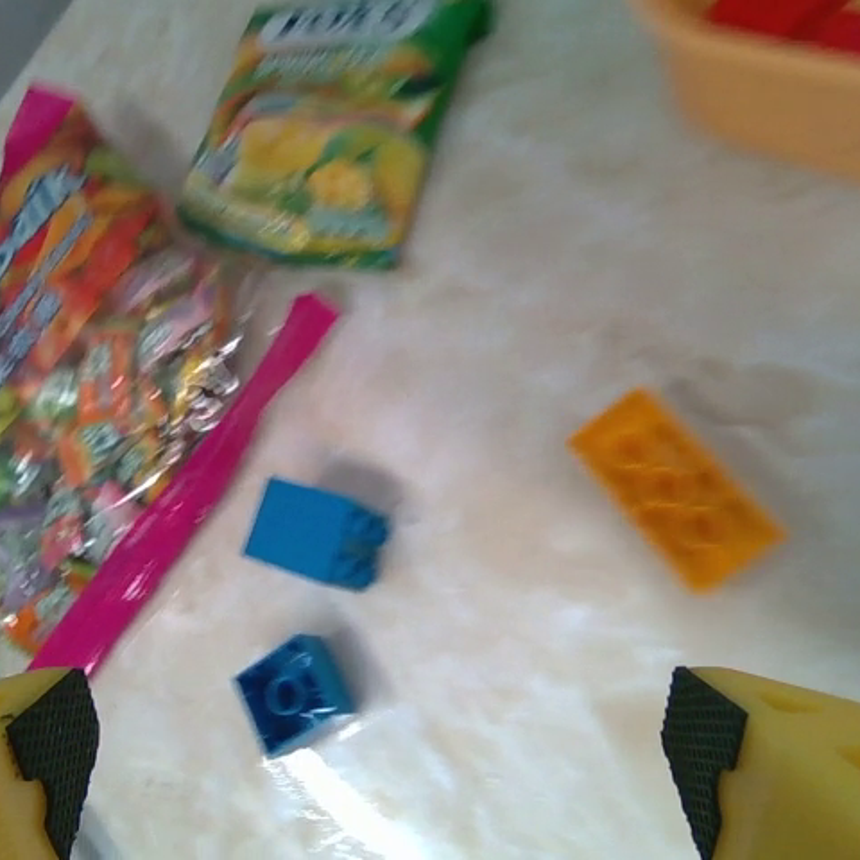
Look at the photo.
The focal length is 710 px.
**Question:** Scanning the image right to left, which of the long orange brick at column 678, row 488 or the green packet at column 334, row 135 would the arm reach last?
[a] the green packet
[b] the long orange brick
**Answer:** a

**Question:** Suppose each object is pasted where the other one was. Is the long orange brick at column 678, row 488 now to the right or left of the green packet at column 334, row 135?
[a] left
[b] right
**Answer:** a

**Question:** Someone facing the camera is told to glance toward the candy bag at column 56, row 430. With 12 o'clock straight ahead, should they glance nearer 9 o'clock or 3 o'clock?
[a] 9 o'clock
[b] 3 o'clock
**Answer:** b

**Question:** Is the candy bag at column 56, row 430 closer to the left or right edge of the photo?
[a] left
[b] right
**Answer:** a

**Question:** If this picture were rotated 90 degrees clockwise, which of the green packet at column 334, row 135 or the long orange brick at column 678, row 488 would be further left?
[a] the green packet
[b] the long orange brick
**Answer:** b

